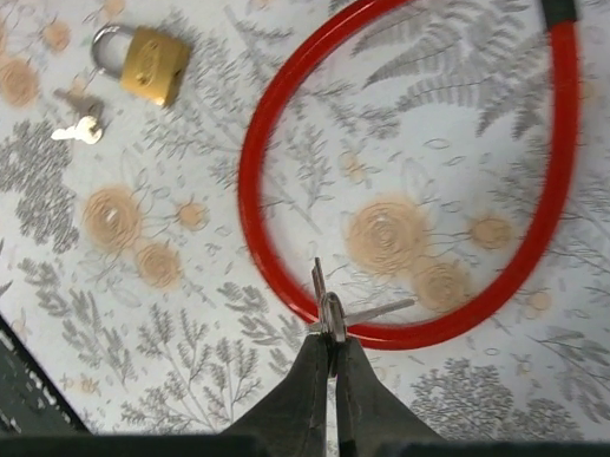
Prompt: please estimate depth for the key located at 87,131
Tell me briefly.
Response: Depth: 309 millimetres.

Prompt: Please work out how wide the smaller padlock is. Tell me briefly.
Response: Roughly 36 millimetres.

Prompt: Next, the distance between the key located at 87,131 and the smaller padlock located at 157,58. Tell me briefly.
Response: It's about 65 millimetres.

